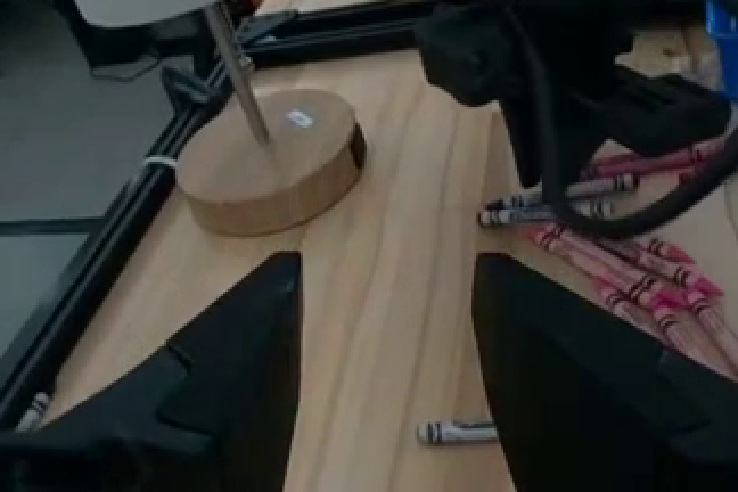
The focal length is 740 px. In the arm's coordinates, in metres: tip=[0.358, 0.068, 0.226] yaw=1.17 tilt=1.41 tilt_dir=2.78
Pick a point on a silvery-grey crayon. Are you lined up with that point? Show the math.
Silvery-grey crayon: pixel (447, 431)
Where the gripper would land if it went straight down: below the image
Offset right in the image ~ -0.012 m
Offset up in the image ~ 0.149 m
Image right, in the arm's axes = (cos(yaw), sin(yaw)) = (cos(1.17), sin(1.17)) = (0.390, 0.921)
Image up, in the arm's axes = (-sin(yaw), cos(yaw)) = (-0.921, 0.390)
Move = offset right * image right + offset up * image up = -0.012 * (0.390, 0.921) + 0.149 * (-0.921, 0.390) = (-0.142, 0.047) m
Target = tip + move = (0.358, 0.068) + (-0.142, 0.047) = (0.216, 0.115) m
Distance to move = sqrt((-0.142)**2 + 0.047**2) = 0.150 m
Lined up (within 0.02 m)? 0.150 >= 0.02, so no
